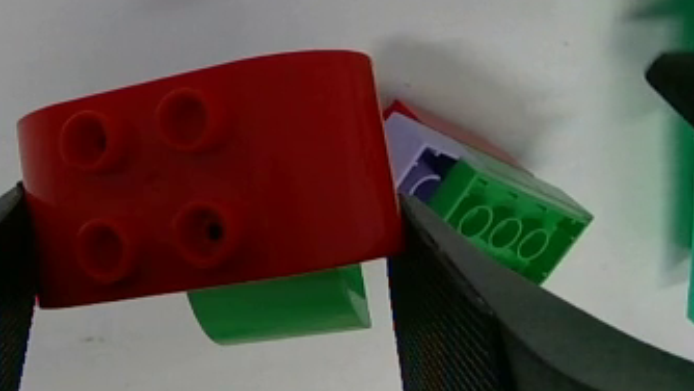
If this photo were flipped vertically, which side would the green brick at pixel [516, 217] be on, left or right?
right

When the green brick at pixel [516, 217] is pulled away from the red four-studded plastic brick at pixel [235, 173], which side of the green brick at pixel [516, 217] goes first, right or left?
right

If an editor dragged the two together until they overlapped, respecting occlusion by depth, which of the red four-studded plastic brick at pixel [235, 173] or the green brick at pixel [516, 217] would get covered?
the green brick

